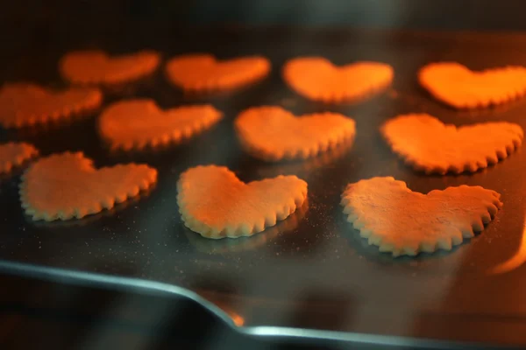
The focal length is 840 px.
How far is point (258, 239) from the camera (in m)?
0.346
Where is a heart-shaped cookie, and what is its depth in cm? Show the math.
Pixel: (416, 215)
Opposite edges: (344, 212), (494, 215)
Size in the image = √((494 - 344)² + (215 - 212)²) = 150 px
True size ≈ 6.1 cm
Depth = focal length × true size / size in the image = 840 × 6.1 / 150 = 34.2 cm
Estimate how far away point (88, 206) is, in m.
0.366
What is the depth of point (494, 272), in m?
0.320
